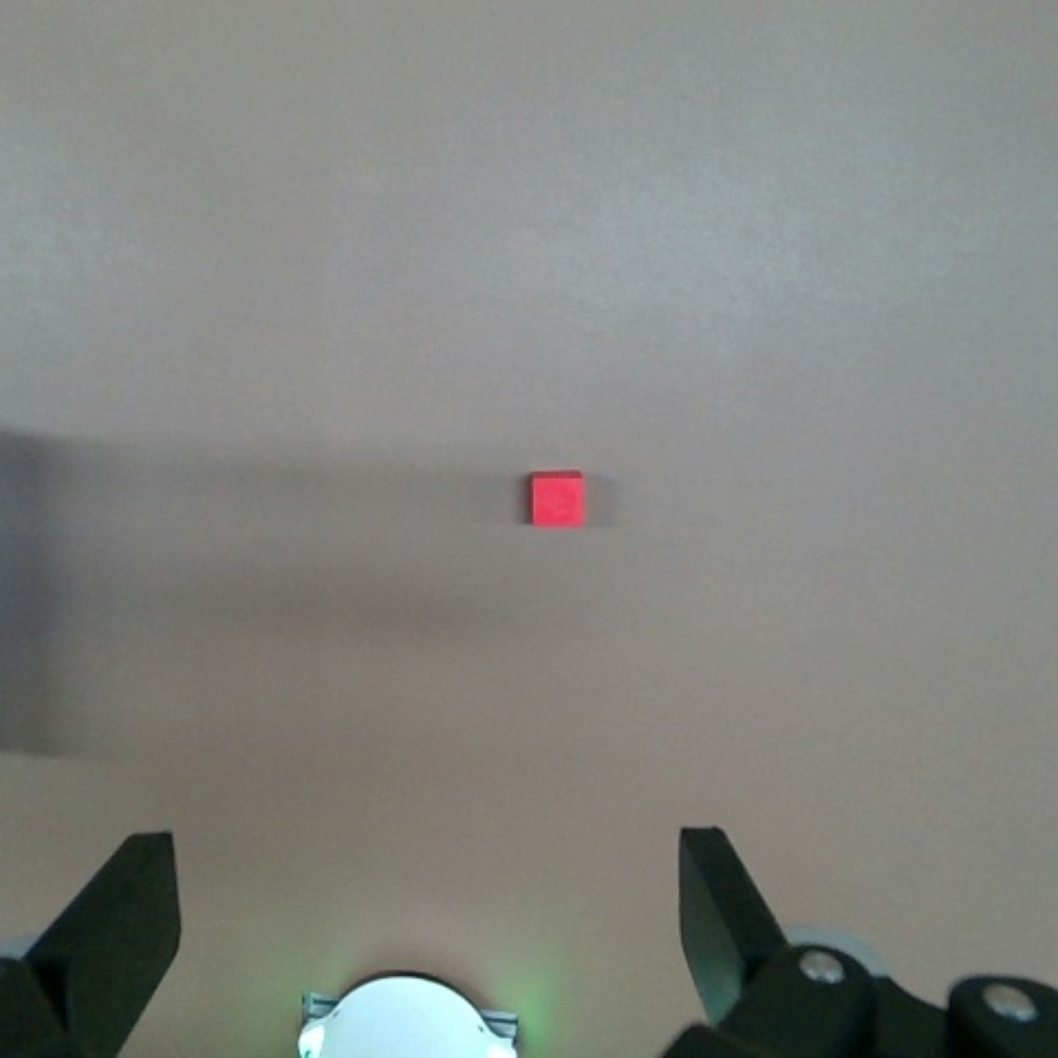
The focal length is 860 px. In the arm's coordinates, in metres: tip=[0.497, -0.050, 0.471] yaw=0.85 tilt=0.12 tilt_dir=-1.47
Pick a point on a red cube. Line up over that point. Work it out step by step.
Red cube: at (556, 490)
Where the gripper would land: (519, 479)
Offset right in the image ≈ 0.027 m
Offset up in the image ≈ -0.002 m
Image right, in the arm's axes = (cos(yaw), sin(yaw)) = (cos(0.85), sin(0.85)) = (0.660, 0.751)
Image up, in the arm's axes = (-sin(yaw), cos(yaw)) = (-0.751, 0.660)
Move = offset right × image right + offset up × image up = 0.027 × (0.660, 0.751) + (-0.002) × (-0.751, 0.660) = (0.019, 0.019) m
Goal = tip + move = (0.497, -0.050) + (0.019, 0.019) = (0.516, -0.031) m
Distance to move = √(0.019² + 0.019²) = 0.027 m
Lined up to begin with (within 0.02 m)? 0.027 ≥ 0.02, so no
